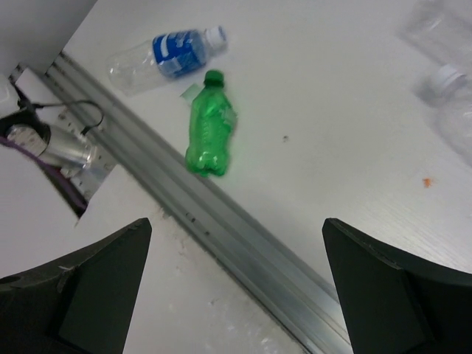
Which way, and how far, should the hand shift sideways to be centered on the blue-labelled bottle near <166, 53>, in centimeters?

It comes to 10.8 centimeters to the left.

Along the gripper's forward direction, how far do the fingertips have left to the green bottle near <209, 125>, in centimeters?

The green bottle near <209, 125> is 24.2 centimeters ahead.

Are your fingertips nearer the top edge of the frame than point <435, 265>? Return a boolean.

True.

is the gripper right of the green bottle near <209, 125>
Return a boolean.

true

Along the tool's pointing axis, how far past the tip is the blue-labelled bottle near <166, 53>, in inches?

14.2 inches ahead.

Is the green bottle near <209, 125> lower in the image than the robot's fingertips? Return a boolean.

False.

